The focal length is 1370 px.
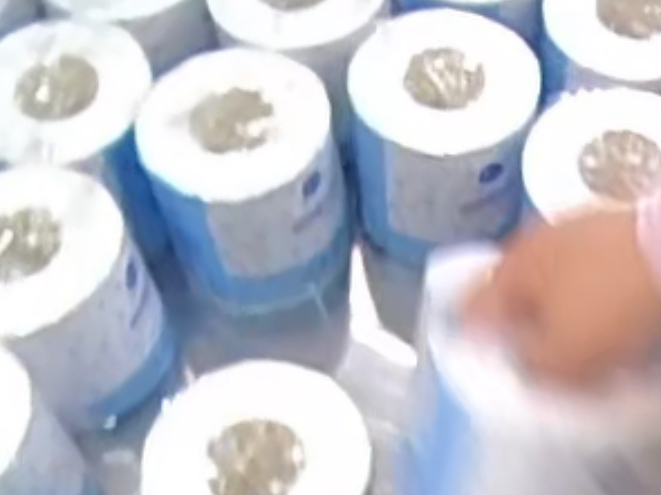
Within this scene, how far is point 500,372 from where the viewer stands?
1.617 ft

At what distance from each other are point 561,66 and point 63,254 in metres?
0.269

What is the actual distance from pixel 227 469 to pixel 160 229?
19.9 centimetres

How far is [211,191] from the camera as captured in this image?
2.245 ft

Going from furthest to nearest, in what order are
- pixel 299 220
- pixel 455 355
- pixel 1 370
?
pixel 299 220 > pixel 1 370 > pixel 455 355

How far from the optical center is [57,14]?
2.533 ft

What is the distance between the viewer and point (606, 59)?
712 millimetres

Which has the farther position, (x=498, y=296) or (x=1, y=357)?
(x=1, y=357)

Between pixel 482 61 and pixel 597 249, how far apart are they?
23.6 cm

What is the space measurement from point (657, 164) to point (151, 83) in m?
0.266

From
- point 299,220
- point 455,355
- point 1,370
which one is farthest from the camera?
point 299,220

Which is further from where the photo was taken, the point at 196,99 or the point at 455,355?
the point at 196,99

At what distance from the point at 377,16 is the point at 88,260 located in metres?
0.201

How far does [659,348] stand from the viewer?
488mm

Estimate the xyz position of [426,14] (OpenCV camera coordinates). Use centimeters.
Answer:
(5.1, -12.5, 73.4)

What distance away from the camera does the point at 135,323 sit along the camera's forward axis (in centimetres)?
69.7

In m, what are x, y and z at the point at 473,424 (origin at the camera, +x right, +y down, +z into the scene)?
(0.050, 0.062, 0.476)

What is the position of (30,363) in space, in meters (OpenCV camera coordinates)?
(-0.140, 0.055, 0.661)

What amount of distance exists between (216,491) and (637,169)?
258 millimetres

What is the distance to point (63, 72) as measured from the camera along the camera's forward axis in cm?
74.6

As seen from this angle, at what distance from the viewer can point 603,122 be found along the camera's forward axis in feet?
2.247

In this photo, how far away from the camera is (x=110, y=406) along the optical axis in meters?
0.732
